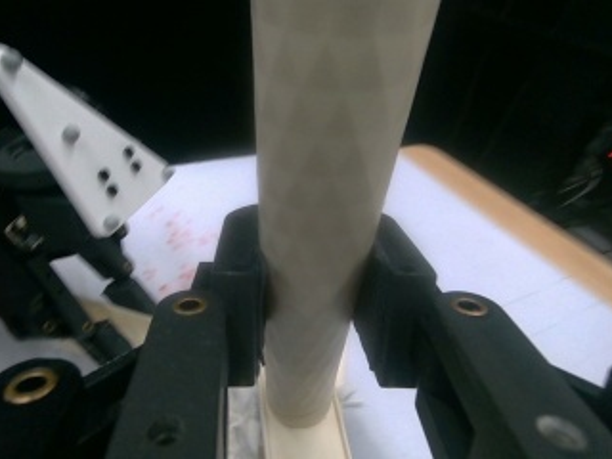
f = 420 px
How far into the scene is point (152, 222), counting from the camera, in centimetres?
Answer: 34.8 centimetres, roughly.
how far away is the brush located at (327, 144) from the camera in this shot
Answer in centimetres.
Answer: 6.4 centimetres, roughly.
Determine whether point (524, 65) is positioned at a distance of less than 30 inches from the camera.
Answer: No
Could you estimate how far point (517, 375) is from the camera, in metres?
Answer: I'd estimate 0.057 metres.
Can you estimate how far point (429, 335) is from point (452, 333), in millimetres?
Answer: About 9 millimetres, straight-line.
